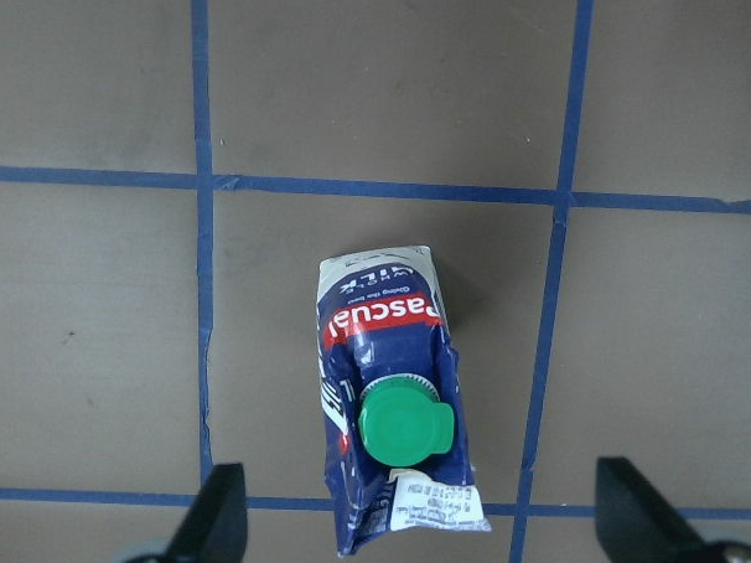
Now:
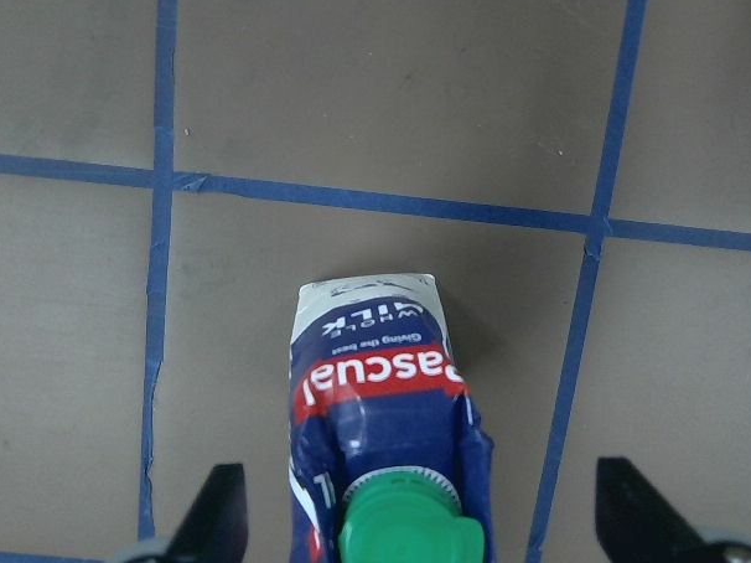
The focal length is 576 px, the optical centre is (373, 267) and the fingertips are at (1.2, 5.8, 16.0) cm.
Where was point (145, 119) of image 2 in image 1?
[188, 134]
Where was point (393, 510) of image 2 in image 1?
[393, 400]
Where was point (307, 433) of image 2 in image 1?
[334, 355]
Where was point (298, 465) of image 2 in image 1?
[328, 374]
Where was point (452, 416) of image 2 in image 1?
[431, 339]
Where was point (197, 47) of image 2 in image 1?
[226, 73]
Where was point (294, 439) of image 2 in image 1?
[324, 360]
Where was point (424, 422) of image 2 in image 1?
[412, 344]
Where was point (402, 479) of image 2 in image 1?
[398, 381]
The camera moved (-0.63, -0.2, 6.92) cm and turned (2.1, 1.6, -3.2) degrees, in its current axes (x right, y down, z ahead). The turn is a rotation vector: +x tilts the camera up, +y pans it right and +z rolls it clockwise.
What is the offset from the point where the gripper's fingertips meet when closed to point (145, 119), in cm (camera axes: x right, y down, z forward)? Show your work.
Match in image 1: (188, 134)
Lens distortion: small
With the camera's turn undone = (188, 134) rotated by (-2.1, -1.6, 3.2) degrees = (179, 144)
Shift in x = 179 - 145 = 34 px
Pixels from centre = 179 - 373 = -194 px
Depth = (focal length × move right - pixels from centre × move ahead) / shift = (576 × (-0.63) - (-194) × 6.92) / 34 = (-362.88 - (-1342.48)) / 34 = 979.6 / 34 = 28.8 cm
Right of the camera = (x - centre x) × depth / focal length = (145 - 373) × 28.8 / 576 = -11.4 cm
Down from the camera = (y - centre y) × depth / focal length = (119 - 267) × 28.8 / 576 = -7.4 cm
From the fingertips = (right, down, depth) - fingertips = (-11.4, -7.4, 28.8) - (1.2, 5.8, 16.0) = (-12.6, -13.2, 12.8) cm
Between the fingers? no
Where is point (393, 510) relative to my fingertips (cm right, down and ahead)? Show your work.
Match in image 1: (393, 400)
Lens distortion: small
With the camera's turn undone = (393, 400) rotated by (-2.1, -1.6, 3.2) degrees = (369, 423)
Shift in y = 423 - 510 = -87 px
Pixels from centre = 423 - 267 = 156 px
Depth = (focal length × move down - pixels from centre × move ahead) / shift = (576 × (-0.2) - 156 × 6.92) / (-87) = (-115.2 - 1079.52) / (-87) = -1194.72 / (-87) = 13.7 cm
Right of the camera = (x - centre x) × depth / focal length = (393 - 373) × 13.7 / 576 = 0.5 cm
Down from the camera = (y - centre y) × depth / focal length = (510 - 267) × 13.7 / 576 = 5.8 cm
From the fingertips = (right, down, depth) - fingertips = (0.5, 5.8, 13.7) - (1.2, 5.8, 16.0) = (-0.7, 0.0, -2.3) cm
Between the fingers? yes
